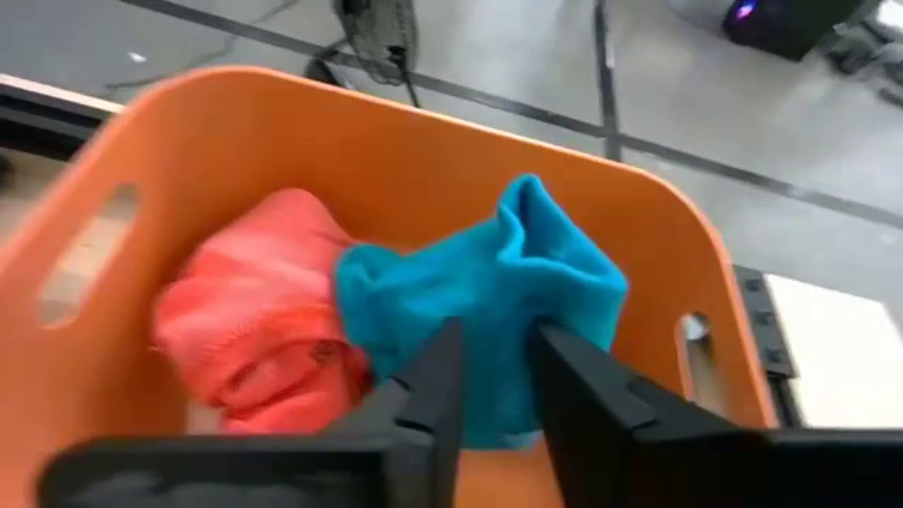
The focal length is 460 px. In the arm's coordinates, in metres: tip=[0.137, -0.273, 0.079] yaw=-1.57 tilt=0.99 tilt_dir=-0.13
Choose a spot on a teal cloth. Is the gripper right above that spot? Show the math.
Teal cloth: pixel (487, 318)
Spot straight below the gripper: (503, 333)
Offset right in the image ≈ -0.006 m
Offset up in the image ≈ 0.000 m
Image right, in the arm's axes = (cos(yaw), sin(yaw)) = (cos(-1.57), sin(-1.57)) = (0.001, -1.000)
Image up, in the arm's axes = (-sin(yaw), cos(yaw)) = (1.000, 0.001)
Move = offset right × image right + offset up × image up = -0.006 × (0.001, -1.000) + 0.000 × (1.000, 0.001) = (0.000, 0.006) m
Goal = tip + move = (0.137, -0.273) + (0.000, 0.006) = (0.137, -0.267) m
Length of the move = √(0.000² + 0.006²) = 0.006 m
Lined up (within 0.02 m)? 0.006 < 0.02, so yes
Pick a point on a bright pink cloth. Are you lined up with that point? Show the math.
Bright pink cloth: pixel (251, 332)
Spot straight below the gripper: (503, 333)
Offset right in the image ≈ -0.068 m
Offset up in the image ≈ 0.014 m
Image right, in the arm's axes = (cos(yaw), sin(yaw)) = (cos(-1.57), sin(-1.57)) = (0.001, -1.000)
Image up, in the arm's axes = (-sin(yaw), cos(yaw)) = (1.000, 0.001)
Move = offset right × image right + offset up × image up = -0.068 × (0.001, -1.000) + 0.014 × (1.000, 0.001) = (0.014, 0.068) m
Goal = tip + move = (0.137, -0.273) + (0.014, 0.068) = (0.151, -0.205) m
Length of the move = √(0.014² + 0.068²) = 0.069 m
Lined up (within 0.02 m)? 0.069 ≥ 0.02, so no
